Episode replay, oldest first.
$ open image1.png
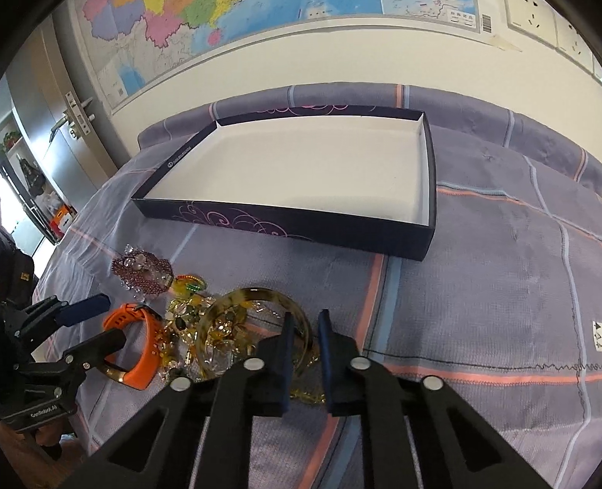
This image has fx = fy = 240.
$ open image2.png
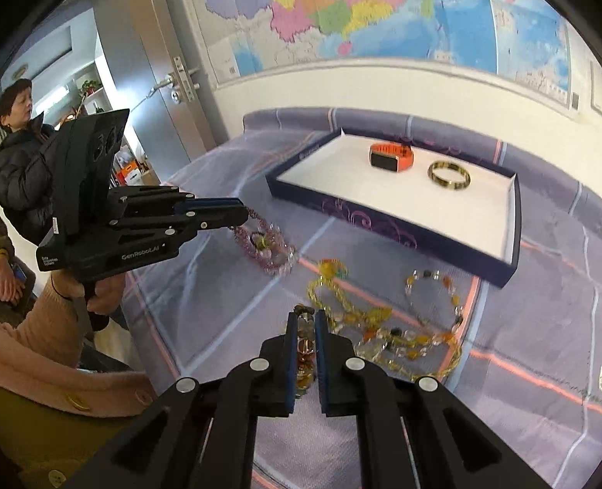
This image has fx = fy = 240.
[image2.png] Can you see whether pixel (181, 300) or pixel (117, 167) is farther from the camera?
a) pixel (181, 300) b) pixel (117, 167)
b)
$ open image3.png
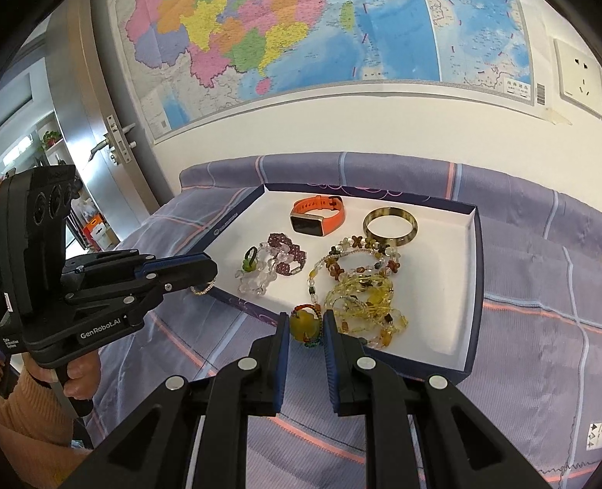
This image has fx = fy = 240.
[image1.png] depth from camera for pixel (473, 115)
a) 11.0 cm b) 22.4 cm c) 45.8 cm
b)
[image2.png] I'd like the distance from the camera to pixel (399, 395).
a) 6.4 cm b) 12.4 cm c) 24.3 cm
a)
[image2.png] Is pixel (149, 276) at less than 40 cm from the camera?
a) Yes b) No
a)
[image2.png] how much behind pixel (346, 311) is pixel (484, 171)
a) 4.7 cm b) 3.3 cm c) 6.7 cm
c)
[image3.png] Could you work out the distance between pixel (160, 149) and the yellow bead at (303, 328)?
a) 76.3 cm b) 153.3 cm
a)
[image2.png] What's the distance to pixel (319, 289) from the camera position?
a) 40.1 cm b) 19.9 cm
b)
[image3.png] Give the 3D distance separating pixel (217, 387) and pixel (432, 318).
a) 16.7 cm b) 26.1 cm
a)
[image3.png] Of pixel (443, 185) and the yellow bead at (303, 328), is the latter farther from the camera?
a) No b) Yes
a)
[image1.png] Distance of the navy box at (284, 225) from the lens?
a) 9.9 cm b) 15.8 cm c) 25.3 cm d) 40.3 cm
b)
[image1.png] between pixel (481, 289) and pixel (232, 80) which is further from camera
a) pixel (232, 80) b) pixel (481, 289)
a)
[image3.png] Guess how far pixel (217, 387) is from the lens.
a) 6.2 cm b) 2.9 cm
a)
